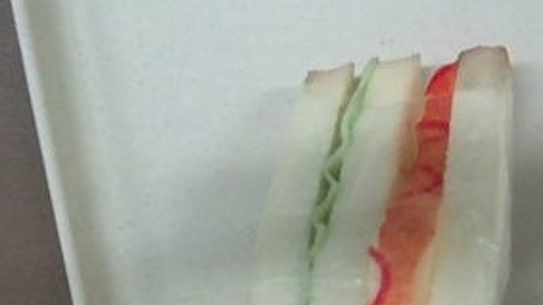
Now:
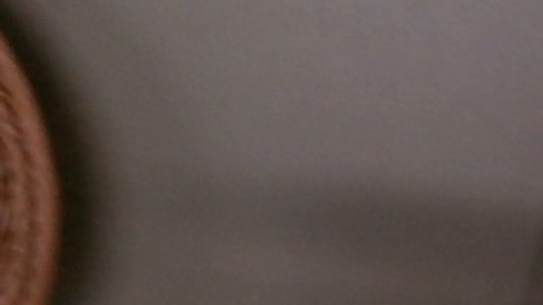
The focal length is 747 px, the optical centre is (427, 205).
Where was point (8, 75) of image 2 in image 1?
out of view
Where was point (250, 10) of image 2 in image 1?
out of view
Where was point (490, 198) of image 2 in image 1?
out of view
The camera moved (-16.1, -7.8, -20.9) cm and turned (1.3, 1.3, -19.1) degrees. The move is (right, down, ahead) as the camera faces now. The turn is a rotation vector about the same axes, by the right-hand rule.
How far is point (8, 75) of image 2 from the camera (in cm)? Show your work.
In image 1: out of view, so can't triangulate
Estimated depth ≈ 33.9 cm
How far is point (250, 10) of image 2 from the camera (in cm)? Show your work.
In image 1: out of view, so can't triangulate
Estimated depth ≈ 38.6 cm
